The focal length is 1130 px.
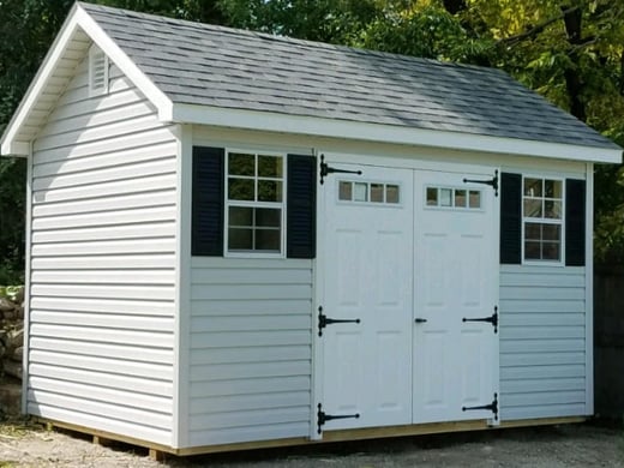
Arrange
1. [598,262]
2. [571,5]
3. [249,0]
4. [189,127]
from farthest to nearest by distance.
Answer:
1. [249,0]
2. [571,5]
3. [598,262]
4. [189,127]

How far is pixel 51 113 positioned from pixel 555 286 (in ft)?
16.1

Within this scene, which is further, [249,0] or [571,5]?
[249,0]

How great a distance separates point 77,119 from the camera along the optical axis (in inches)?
388

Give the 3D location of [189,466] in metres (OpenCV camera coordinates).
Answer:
(-0.93, 1.76, 8.58)

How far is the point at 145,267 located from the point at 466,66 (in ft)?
16.3

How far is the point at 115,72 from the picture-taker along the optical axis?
30.4ft

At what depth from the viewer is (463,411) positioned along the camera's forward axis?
9.80 metres

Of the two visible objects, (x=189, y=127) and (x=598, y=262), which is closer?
(x=189, y=127)

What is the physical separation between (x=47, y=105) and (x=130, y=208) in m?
1.88

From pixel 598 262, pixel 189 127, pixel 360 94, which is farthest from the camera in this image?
pixel 598 262

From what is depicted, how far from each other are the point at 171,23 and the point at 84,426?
11.7 feet

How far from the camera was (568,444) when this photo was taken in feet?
33.3

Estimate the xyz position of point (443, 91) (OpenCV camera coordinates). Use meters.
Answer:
(1.26, -1.37, 10.81)

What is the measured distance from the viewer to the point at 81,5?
9398mm

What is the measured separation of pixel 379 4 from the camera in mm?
15421

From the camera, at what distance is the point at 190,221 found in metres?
8.29

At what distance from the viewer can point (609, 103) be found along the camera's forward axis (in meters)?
14.9

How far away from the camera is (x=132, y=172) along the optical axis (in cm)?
893

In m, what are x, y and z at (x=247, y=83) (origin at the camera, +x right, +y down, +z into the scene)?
(-0.51, -1.20, 9.03)

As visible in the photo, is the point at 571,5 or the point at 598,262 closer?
the point at 598,262

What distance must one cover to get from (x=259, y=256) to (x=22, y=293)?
4073mm

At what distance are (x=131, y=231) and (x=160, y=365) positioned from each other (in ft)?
3.74
